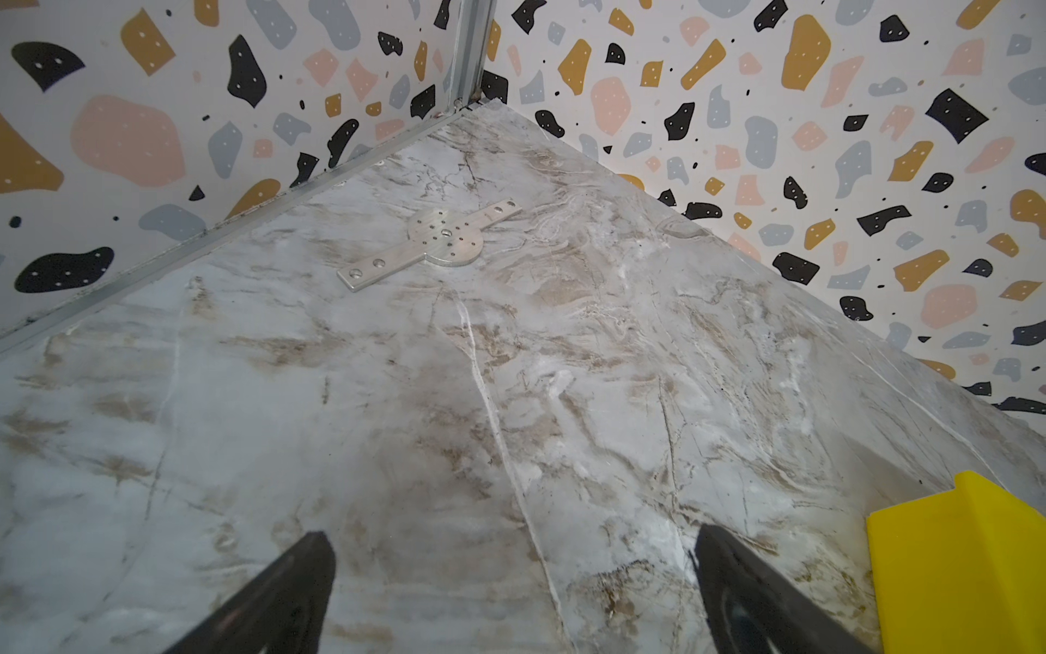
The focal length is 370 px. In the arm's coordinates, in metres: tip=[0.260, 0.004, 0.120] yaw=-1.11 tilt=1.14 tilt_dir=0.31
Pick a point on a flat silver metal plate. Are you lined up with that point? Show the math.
Flat silver metal plate: pixel (435, 242)
Spot straight below the gripper: (440, 598)
Offset right in the picture ≈ -0.032 m
Offset up in the picture ≈ 0.236 m
Picture right, in the arm's axes = (cos(yaw), sin(yaw)) = (cos(-1.11), sin(-1.11)) = (0.445, -0.896)
Picture up, in the arm's axes = (-sin(yaw), cos(yaw)) = (0.896, 0.445)
Move = offset right × picture right + offset up × picture up = -0.032 × (0.445, -0.896) + 0.236 × (0.896, 0.445) = (0.197, 0.134) m
New position = tip + move = (0.260, 0.004) + (0.197, 0.134) = (0.457, 0.138) m
Distance to move = √(0.197² + 0.134²) = 0.238 m
Lined up (within 0.02 m)? 0.238 ≥ 0.02, so no
